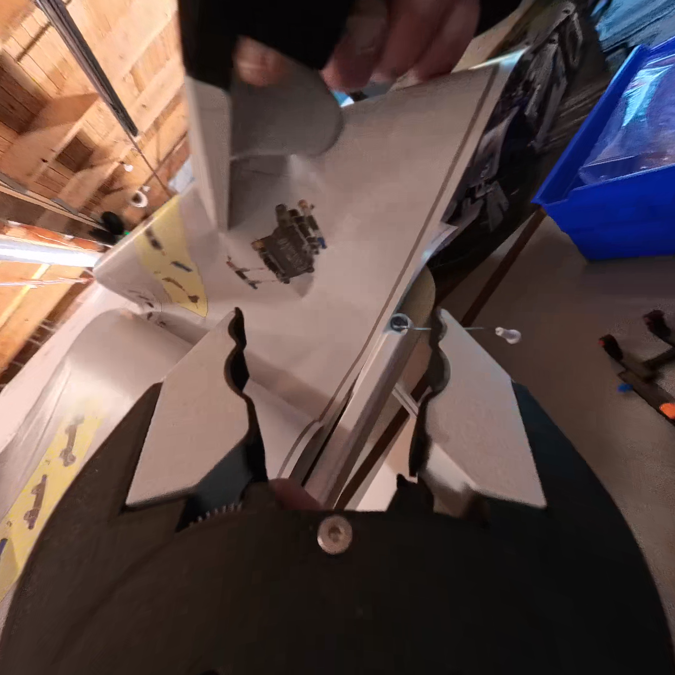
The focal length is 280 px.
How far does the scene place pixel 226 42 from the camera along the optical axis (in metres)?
0.086

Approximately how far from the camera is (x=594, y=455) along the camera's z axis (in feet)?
0.708

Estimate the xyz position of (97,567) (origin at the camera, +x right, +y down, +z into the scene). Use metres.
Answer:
(-0.041, 0.039, 0.049)

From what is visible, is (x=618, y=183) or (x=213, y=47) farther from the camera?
(x=618, y=183)

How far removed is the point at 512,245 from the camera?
41.8cm

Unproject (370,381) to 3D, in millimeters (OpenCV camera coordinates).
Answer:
(21, 27, 176)

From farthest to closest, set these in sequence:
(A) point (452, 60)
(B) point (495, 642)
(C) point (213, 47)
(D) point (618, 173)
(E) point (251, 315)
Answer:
(D) point (618, 173) > (E) point (251, 315) > (A) point (452, 60) > (C) point (213, 47) > (B) point (495, 642)

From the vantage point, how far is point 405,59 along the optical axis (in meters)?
0.114

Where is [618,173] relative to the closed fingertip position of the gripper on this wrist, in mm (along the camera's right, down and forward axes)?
(248, -129, 98)

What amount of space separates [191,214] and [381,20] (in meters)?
0.114

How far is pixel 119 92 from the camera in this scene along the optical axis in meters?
3.833

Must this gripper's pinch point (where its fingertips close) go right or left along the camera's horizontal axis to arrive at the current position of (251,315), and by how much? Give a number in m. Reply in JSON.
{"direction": "left", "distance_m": 0.064}

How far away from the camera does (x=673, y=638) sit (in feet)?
0.492

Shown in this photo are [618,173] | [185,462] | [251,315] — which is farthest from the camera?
[618,173]

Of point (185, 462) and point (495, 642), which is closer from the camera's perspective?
point (495, 642)

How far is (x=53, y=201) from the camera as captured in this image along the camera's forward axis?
13.247 feet

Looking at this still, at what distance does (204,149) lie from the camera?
0.361 ft

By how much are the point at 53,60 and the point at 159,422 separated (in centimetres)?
481.9

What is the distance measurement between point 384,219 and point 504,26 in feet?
1.227

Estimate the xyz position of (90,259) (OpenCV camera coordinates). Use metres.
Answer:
(-3.807, -1.197, 4.371)

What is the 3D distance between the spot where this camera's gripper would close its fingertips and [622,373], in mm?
243

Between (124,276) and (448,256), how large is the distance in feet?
1.306

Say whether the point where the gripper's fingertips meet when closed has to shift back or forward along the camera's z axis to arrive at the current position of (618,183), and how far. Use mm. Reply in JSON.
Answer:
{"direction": "forward", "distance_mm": 68}

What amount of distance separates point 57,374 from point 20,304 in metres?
6.933

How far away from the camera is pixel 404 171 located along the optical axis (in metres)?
0.130

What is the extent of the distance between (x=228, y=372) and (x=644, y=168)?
14.09 inches

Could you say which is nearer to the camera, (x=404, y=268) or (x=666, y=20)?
(x=404, y=268)
